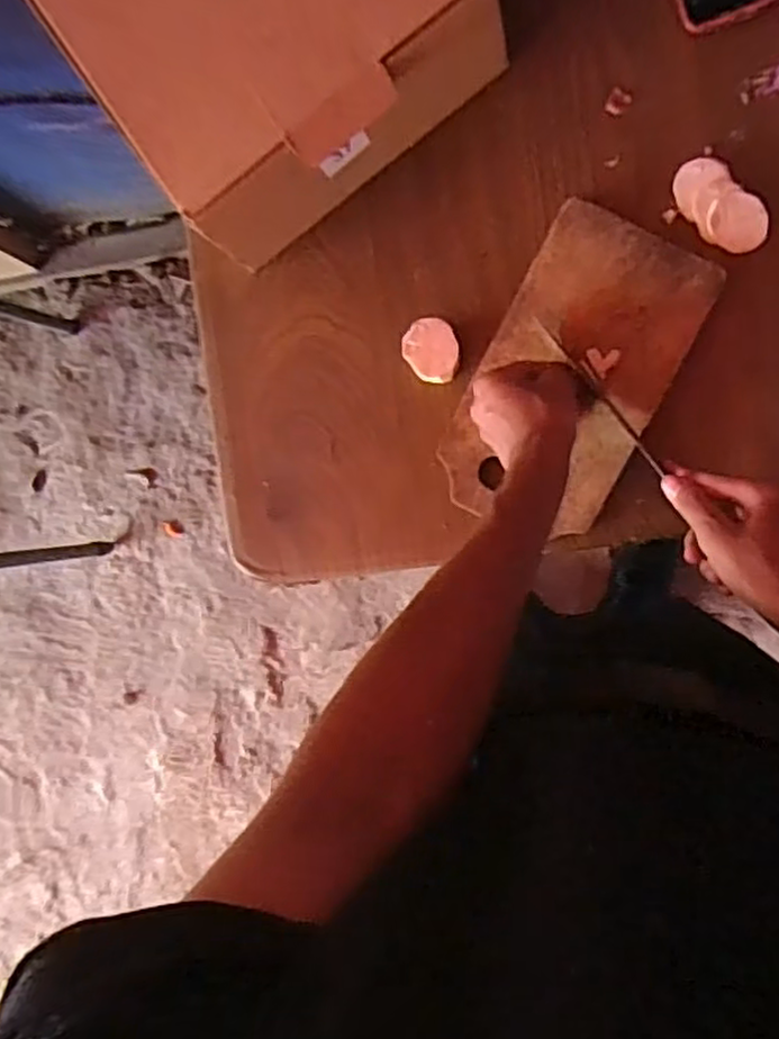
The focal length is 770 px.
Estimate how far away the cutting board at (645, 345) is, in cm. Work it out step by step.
Edge pixels: (631, 222), (476, 516)
Real size ≈ 25.7 cm
Size in pixels = √((631 - 476)² + (516 - 222)²) = 332 px
Distance = focal length × real size / size in pixels = 770 × 25.7 / 332 = 59.6 cm
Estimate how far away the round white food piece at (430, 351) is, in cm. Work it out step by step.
Edge pixels: (430, 316), (430, 384)
Real size ≈ 5.3 cm
Size in pixels = 384 - 316 = 68 px
Distance = focal length × real size / size in pixels = 770 × 5.3 / 68 = 60.0 cm
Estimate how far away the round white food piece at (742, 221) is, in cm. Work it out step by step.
Edge pixels: (738, 187), (738, 255)
Real size ≈ 5.2 cm
Size in pixels = 255 - 187 = 68 px
Distance = focal length × real size / size in pixels = 770 × 5.2 / 68 = 58.9 cm
